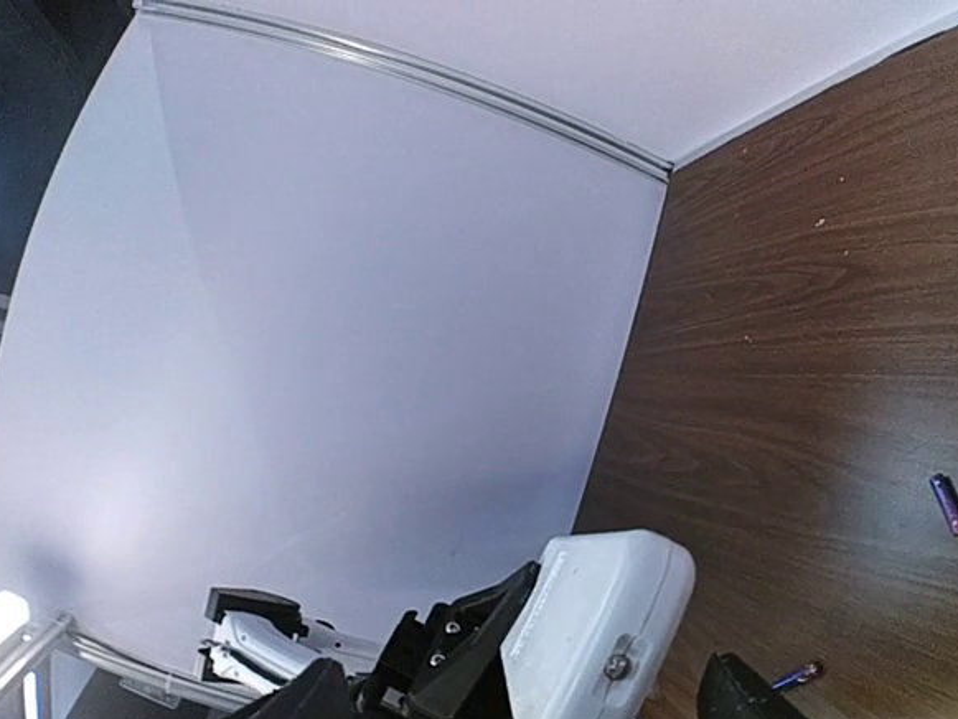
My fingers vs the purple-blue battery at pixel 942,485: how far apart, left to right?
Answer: That's 26.9 centimeters right.
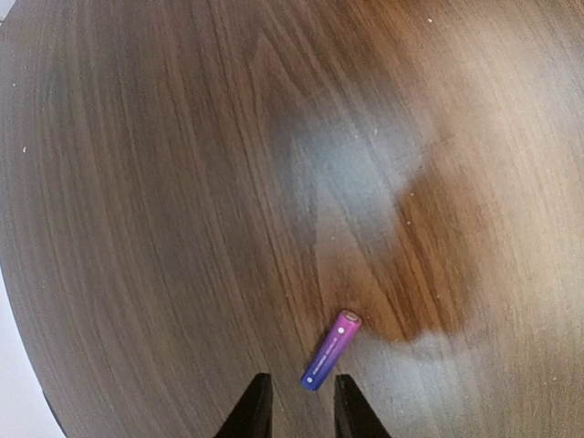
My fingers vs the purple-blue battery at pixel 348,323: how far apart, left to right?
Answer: That's 1.9 centimeters right.
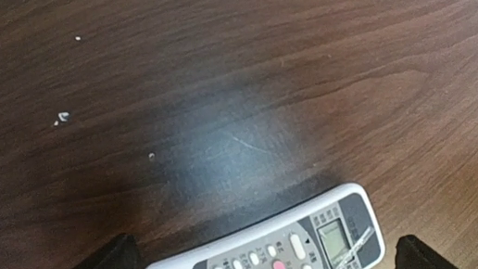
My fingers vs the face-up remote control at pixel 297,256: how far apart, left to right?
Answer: That's 1.6 centimeters right.
